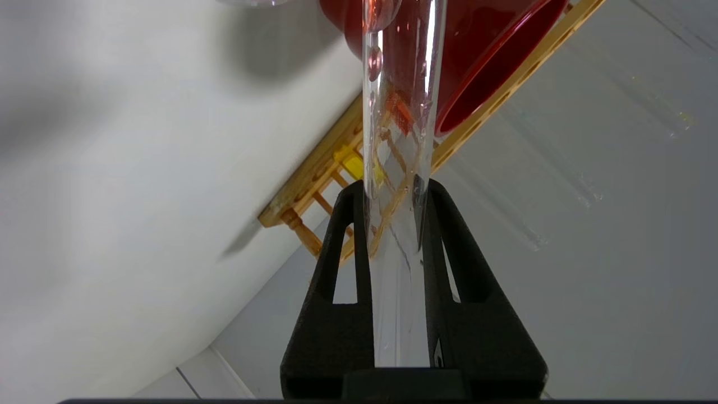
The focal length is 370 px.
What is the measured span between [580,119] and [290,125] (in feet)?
1.217

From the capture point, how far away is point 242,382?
2.147 ft

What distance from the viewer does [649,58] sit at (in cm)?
41.6

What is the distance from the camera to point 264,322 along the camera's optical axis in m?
0.628

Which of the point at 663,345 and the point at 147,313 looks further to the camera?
the point at 663,345

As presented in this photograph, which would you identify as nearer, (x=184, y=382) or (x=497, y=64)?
(x=497, y=64)

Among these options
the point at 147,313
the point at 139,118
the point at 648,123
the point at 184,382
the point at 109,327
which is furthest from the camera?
the point at 184,382

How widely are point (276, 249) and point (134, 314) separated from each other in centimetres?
20.1

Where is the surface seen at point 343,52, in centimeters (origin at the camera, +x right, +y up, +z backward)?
(-1.2, 10.0, -23.7)

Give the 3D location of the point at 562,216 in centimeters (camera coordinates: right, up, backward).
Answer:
(25.4, -1.4, -45.9)

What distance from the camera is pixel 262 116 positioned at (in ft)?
0.747

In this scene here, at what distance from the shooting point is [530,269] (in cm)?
47.6

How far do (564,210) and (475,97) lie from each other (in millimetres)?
326

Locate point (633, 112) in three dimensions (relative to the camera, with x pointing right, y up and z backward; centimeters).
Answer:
(31.9, 11.0, -42.5)

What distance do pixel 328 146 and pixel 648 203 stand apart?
1.270 feet

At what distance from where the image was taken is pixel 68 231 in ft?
0.591

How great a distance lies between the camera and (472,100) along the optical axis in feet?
0.665

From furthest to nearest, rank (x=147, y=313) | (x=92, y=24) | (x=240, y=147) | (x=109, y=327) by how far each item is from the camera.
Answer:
(x=147, y=313) > (x=109, y=327) > (x=240, y=147) > (x=92, y=24)

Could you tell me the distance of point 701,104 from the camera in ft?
1.325

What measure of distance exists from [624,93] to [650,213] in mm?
145

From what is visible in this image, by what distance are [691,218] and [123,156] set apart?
0.549 metres

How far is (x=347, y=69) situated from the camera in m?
0.258
